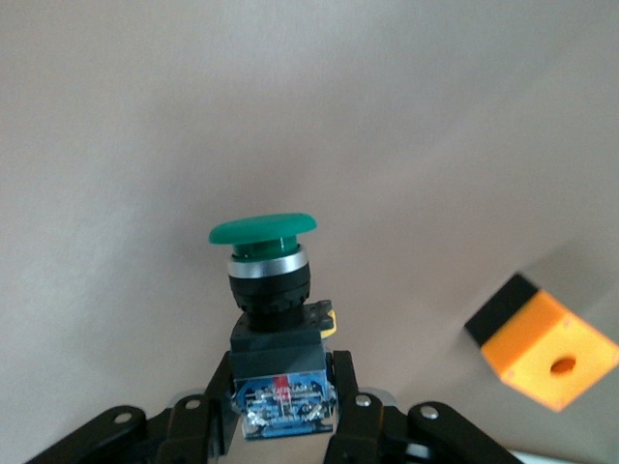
**Question:** How far off is the green button seen at <273, 310> from whoever took this picture?
**Answer:** 13.4 cm, roughly.

**Question:** The green button seen at <273, 310> and the spot at <503, 110>: distance?
**Answer:** My estimate is 23.5 cm.

**Question:** Need to know if the spot at <386, 191> is further from the camera than the spot at <300, 397>.
**Answer:** yes

**Question:** Please give distance of the spot at <386, 191> from the spot at <598, 410>.
**Answer:** ~38.4 cm

**Question:** The spot at <520, 76> is how far from the camera?
**Answer:** I'd say 26.1 cm.

**Question:** Tell me by how much the spot at <440, 322> is farther from the camera than the spot at <116, 249>.
**Answer:** It's 6.2 cm deeper.

**Question:** What's the 3D distance the spot at <116, 249> to the spot at <520, 76>?
**Answer:** Around 32.2 cm.

**Question:** So how far away from us is the spot at <503, 110> in this picture?
**Answer:** I'd estimate 26.9 cm.

